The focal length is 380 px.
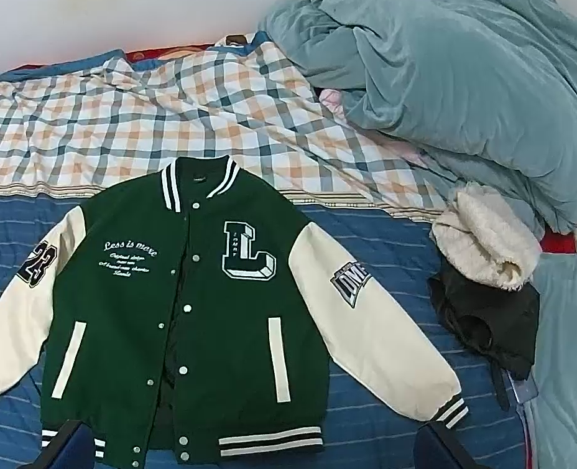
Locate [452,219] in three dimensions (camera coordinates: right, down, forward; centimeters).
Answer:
(36.5, -4.6, 80.5)

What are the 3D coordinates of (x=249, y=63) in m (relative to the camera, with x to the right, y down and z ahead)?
(-0.098, -0.475, 0.979)

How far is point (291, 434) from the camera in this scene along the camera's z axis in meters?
0.58

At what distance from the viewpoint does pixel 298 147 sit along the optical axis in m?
0.91

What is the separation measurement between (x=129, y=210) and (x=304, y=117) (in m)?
0.47

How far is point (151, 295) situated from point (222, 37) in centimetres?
91.5

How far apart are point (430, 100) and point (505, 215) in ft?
1.00

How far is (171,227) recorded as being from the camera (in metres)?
0.76

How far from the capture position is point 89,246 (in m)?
0.72

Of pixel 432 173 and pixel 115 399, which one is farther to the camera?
pixel 432 173

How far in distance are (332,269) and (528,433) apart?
55.9 centimetres

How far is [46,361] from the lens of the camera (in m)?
0.58

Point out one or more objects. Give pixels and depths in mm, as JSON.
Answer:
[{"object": "rumpled teal duvet", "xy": [454, 79], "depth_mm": 715}, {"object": "dark garment", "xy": [492, 321], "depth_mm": 638}]

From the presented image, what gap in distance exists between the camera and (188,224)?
30.43 inches

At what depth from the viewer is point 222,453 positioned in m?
0.54

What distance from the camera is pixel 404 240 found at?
83.0cm

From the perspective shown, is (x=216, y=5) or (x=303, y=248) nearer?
(x=303, y=248)
